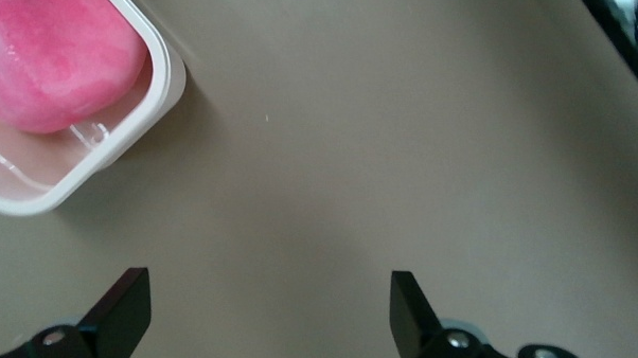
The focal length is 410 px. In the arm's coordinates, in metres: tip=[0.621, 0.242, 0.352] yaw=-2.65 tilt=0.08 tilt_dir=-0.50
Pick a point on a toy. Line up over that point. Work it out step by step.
Toy: at (45, 56)
Spot straight below the gripper: (303, 166)
Gap right in the image ≈ -0.240 m
Gap up in the image ≈ 0.124 m
Image right, in the arm's axes = (cos(yaw), sin(yaw)) = (cos(-2.65), sin(-2.65)) = (-0.882, -0.472)
Image up, in the arm's axes = (-sin(yaw), cos(yaw)) = (0.472, -0.882)
Move = gap right * image right + gap up * image up = -0.240 * (-0.882, -0.472) + 0.124 * (0.472, -0.882) = (0.270, 0.004) m
Goal = tip + move = (0.621, 0.242) + (0.270, 0.004) = (0.891, 0.246) m
Distance to move = sqrt(0.270^2 + 0.004^2) = 0.270 m
Lined up to begin with (within 0.02 m)? 0.270 >= 0.02, so no
